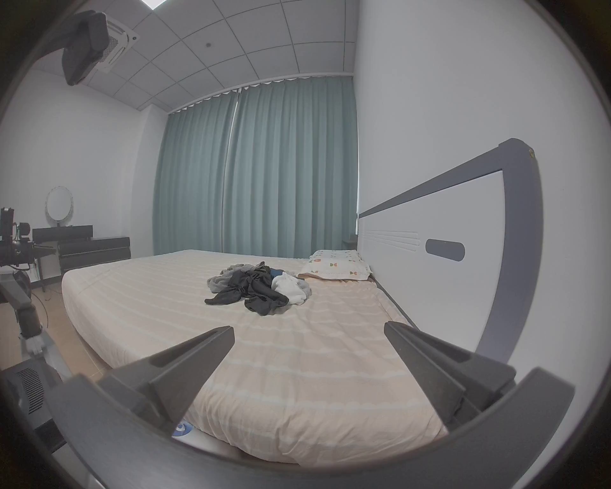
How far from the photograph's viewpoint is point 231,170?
198.9 cm

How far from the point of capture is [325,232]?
195.1 centimetres

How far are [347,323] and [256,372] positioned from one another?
12.58 inches

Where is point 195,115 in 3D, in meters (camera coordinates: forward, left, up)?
(1.998, 1.846, 2.175)

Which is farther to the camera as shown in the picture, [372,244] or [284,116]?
[284,116]

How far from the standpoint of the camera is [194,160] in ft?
6.751

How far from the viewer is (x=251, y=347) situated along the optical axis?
1.189ft

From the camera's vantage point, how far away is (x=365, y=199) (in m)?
1.347

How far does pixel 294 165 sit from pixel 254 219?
0.826 metres

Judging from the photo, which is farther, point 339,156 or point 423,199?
point 339,156

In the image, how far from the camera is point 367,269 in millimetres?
935

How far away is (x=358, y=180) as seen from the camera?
1.777 metres

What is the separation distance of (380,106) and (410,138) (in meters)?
0.563

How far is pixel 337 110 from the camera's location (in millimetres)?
1723

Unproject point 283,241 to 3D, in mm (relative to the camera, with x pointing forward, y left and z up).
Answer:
(1979, 257, 37)

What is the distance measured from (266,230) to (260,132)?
4.327 feet

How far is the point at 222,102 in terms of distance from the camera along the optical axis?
191.1 cm

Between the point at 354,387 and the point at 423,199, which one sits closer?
the point at 354,387

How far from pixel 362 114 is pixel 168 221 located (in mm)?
3114

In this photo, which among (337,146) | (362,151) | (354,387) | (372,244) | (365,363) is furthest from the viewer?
(337,146)

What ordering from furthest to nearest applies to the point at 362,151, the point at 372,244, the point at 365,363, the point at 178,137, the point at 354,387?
the point at 178,137 > the point at 362,151 > the point at 372,244 > the point at 365,363 > the point at 354,387

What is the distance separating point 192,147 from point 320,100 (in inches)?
80.71

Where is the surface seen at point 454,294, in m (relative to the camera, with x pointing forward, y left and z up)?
(0.266, -0.316, -0.105)
